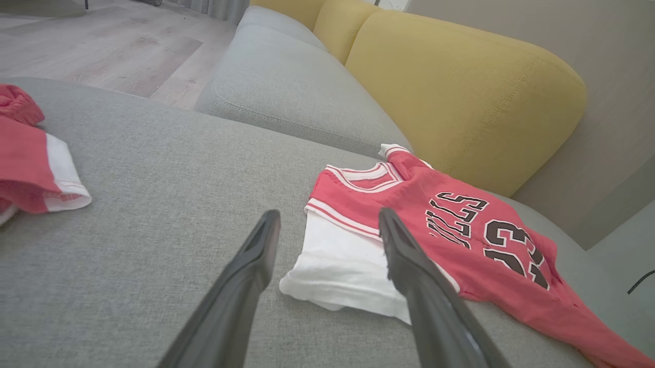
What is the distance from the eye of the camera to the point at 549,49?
2.461 feet

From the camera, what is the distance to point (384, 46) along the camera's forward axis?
1067 millimetres

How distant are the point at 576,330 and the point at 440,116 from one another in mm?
586

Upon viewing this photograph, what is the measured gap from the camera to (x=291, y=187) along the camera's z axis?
0.877 feet

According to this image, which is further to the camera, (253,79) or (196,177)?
(253,79)

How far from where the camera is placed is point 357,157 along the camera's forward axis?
16.47 inches

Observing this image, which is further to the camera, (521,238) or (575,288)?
(575,288)

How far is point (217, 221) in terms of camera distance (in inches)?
7.85

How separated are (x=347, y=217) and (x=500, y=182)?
640 mm

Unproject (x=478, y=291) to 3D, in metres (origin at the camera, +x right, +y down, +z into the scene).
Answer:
(0.143, 0.092, 0.233)

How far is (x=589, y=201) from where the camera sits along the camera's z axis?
1.999 ft

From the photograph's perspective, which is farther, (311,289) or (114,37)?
(114,37)

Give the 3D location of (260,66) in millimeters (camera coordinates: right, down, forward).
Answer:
(-179, -343, 659)

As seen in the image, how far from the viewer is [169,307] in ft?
0.468

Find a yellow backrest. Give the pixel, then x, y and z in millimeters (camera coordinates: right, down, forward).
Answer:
(460, 92), at (347, -268, 643)

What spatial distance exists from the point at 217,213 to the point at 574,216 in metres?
0.860

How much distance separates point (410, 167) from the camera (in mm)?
395

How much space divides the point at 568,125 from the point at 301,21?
2452 mm
